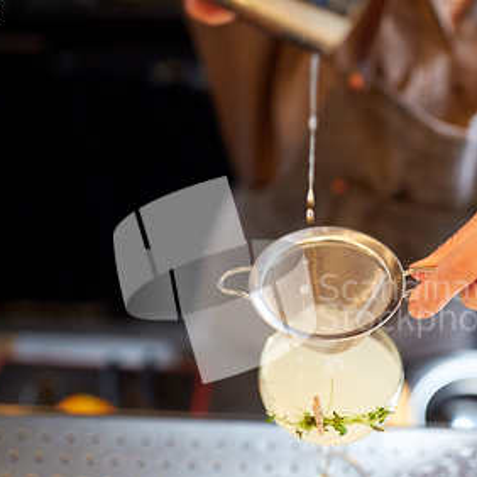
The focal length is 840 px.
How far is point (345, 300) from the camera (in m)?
0.49
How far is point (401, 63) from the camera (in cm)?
66.8
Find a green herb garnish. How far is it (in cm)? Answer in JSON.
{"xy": [334, 420], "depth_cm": 45.9}
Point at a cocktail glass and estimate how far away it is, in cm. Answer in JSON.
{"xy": [339, 418], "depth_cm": 45.9}
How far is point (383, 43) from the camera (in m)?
0.65
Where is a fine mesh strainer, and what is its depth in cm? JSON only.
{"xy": [325, 286], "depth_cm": 48.5}
